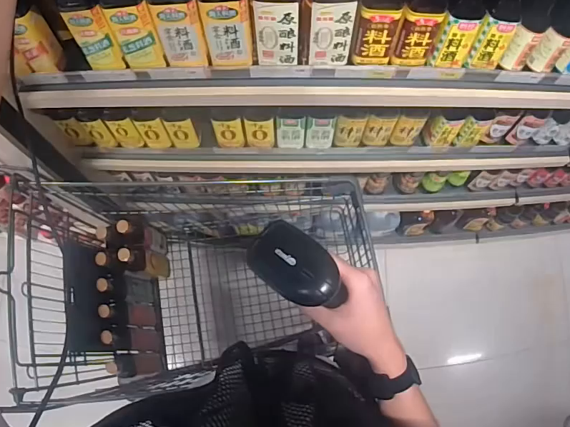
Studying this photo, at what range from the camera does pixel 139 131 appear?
857 millimetres

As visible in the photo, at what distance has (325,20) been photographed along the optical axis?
1.763ft

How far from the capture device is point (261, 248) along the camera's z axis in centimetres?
45.2

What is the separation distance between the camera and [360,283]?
45.3cm

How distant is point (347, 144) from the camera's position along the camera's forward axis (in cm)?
91.3

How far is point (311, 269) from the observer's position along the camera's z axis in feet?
1.423

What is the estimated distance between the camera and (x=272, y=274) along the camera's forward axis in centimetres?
44.4

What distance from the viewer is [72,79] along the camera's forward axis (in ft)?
2.131
